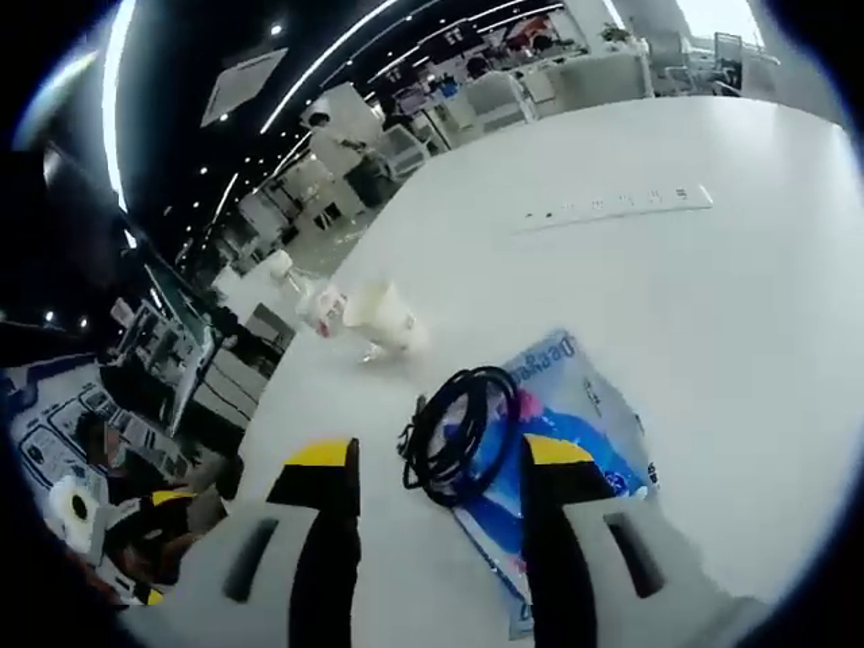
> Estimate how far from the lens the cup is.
27.6 centimetres, roughly.
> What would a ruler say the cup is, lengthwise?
I'd put the cup at 7.9 centimetres.
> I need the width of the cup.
Somewhere near 5.5 centimetres.
